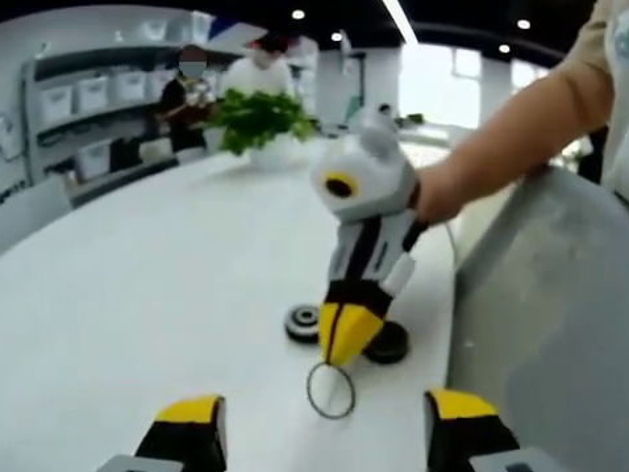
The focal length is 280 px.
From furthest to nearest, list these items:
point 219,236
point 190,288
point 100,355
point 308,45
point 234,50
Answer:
point 308,45, point 234,50, point 219,236, point 190,288, point 100,355

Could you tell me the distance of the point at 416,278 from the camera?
0.34 metres

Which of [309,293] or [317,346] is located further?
[309,293]

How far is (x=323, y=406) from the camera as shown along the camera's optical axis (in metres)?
0.18

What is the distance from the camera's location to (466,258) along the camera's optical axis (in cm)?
36.1

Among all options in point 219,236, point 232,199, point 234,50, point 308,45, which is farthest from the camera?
point 308,45

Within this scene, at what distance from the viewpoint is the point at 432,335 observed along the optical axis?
0.25 metres

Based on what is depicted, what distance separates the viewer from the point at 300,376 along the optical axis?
0.21m

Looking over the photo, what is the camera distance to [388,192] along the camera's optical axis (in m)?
0.20

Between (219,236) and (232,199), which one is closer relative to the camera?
(219,236)

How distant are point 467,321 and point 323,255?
21.7 cm

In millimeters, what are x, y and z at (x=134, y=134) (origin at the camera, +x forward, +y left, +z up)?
(2184, 1718, 1030)

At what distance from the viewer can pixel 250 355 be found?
23.3 cm

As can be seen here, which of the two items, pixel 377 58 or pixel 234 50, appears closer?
pixel 234 50

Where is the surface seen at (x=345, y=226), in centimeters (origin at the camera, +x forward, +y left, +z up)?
(26.1, -2.9, 0.9)

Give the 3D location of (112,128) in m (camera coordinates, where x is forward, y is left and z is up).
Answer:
(1.957, 1.844, 1.057)

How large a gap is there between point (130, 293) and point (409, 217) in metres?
0.35

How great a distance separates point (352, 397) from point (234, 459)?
0.338ft

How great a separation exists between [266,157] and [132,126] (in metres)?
2.17

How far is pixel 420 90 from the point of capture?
3942 mm

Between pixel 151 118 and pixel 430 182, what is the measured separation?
2.89 m

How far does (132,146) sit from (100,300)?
2212 millimetres

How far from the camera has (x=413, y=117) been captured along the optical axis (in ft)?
12.24
